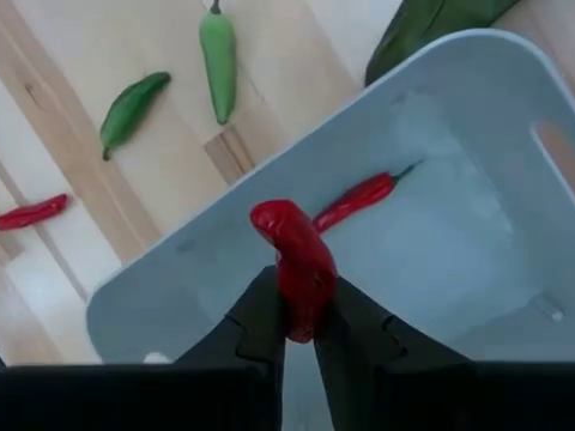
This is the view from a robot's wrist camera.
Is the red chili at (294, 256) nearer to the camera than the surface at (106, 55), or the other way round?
red chili at (294, 256)

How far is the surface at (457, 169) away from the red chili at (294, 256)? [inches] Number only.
5.5

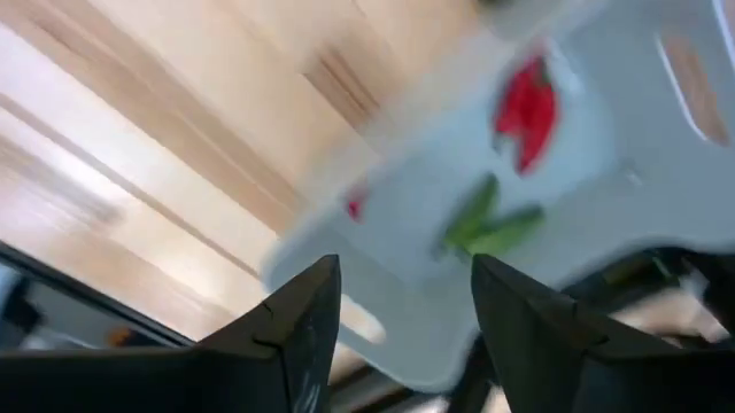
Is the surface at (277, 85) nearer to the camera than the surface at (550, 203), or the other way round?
surface at (277, 85)

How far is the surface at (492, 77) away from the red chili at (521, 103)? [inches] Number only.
0.8

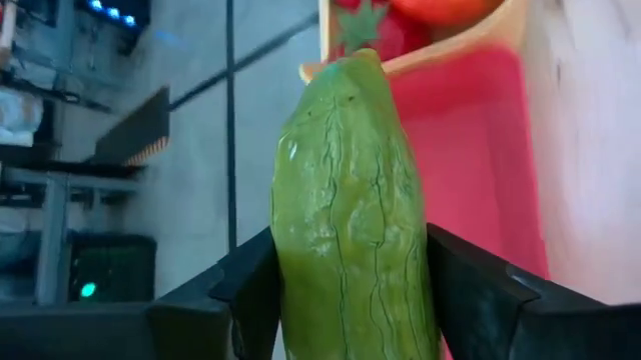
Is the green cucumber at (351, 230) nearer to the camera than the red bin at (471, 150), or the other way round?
green cucumber

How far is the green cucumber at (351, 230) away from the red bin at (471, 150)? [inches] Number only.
7.1

